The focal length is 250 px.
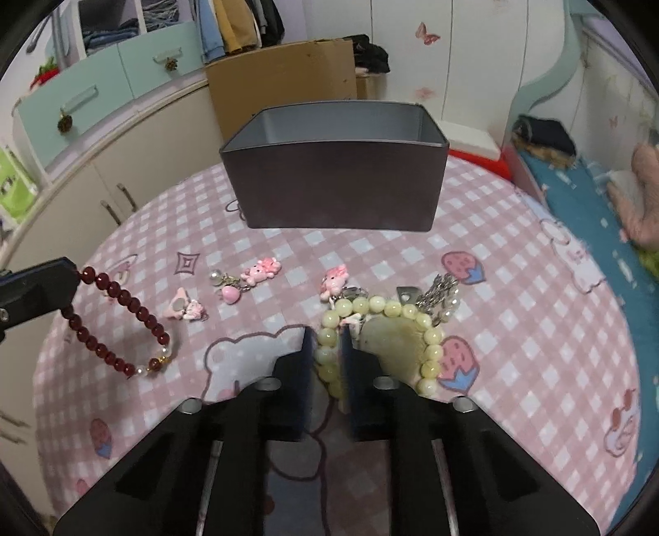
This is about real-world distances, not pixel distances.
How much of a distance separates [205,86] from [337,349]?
3.310ft

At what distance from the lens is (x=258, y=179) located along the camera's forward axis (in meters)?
0.15

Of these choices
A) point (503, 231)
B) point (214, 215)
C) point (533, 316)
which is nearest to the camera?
point (533, 316)

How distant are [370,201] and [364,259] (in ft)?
0.12

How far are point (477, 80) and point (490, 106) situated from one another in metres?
0.17

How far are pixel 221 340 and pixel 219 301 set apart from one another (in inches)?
1.10

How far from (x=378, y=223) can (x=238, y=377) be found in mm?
133

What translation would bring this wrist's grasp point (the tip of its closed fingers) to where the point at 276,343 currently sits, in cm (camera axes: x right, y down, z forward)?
(-2.7, 0.1, 0.5)

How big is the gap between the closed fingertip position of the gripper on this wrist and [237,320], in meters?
0.06

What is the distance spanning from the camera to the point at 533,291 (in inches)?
5.22

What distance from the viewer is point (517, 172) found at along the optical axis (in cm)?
88.3

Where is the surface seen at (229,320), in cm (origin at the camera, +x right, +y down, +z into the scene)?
(-5.8, 2.8, 14.5)

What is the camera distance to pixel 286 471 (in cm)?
9.2

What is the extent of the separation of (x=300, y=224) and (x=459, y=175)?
0.550 feet

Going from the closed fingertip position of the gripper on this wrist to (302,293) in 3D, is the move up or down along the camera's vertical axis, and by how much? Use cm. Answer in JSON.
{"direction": "up", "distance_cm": 2.5}

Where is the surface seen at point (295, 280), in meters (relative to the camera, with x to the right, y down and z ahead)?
(-0.018, 0.003, 0.158)

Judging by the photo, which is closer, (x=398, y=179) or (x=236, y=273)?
(x=398, y=179)

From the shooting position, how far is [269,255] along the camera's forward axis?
173mm

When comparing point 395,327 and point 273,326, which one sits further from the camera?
point 273,326

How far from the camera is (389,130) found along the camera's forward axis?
19.7 cm

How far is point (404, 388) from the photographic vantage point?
2.98 inches

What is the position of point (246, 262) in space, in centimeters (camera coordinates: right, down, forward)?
(-5.4, -0.8, 17.2)

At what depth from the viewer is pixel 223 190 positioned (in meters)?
0.23

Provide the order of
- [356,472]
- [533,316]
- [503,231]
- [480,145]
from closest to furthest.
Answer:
[356,472] → [533,316] → [503,231] → [480,145]

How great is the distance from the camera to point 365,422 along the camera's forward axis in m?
0.07

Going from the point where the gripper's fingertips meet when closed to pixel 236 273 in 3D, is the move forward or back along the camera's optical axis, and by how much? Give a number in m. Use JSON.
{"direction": "forward", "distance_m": 0.038}

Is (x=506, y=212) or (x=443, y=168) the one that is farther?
(x=506, y=212)
